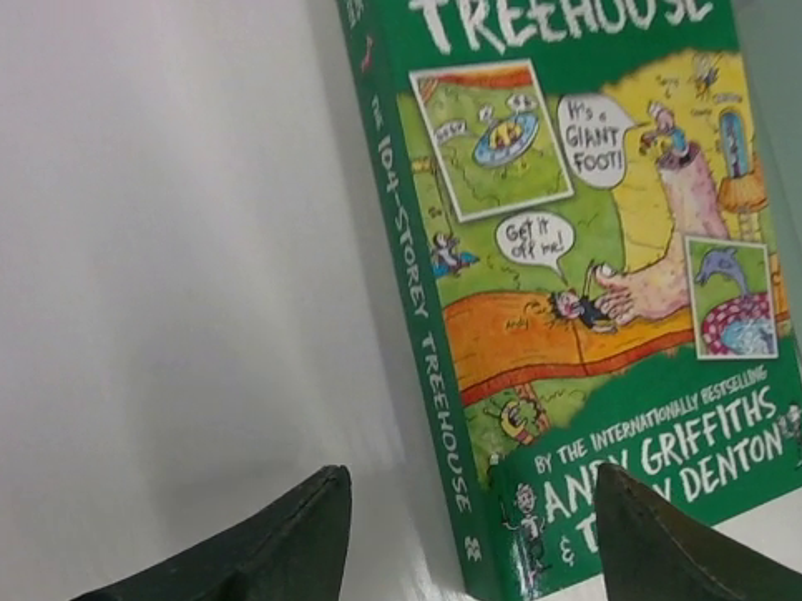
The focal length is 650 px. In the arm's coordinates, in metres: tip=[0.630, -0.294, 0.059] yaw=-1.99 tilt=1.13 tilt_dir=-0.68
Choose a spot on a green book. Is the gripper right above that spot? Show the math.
Green book: at (575, 203)
Going straight down, the gripper lands at: (439, 486)
Offset right in the picture ≈ 0.030 m
Offset up in the picture ≈ 0.075 m
Picture right, in the arm's axes = (cos(yaw), sin(yaw)) = (cos(-1.99), sin(-1.99)) = (-0.407, -0.913)
Picture up, in the arm's axes = (-sin(yaw), cos(yaw)) = (0.913, -0.407)
Move = offset right × picture right + offset up × picture up = 0.030 × (-0.407, -0.913) + 0.075 × (0.913, -0.407) = (0.056, -0.058) m
New position = tip + move = (0.630, -0.294) + (0.056, -0.058) = (0.686, -0.352) m
Length of the move = √(0.056² + (-0.058)²) = 0.081 m
Lined up (within 0.02 m)? 0.081 ≥ 0.02, so no
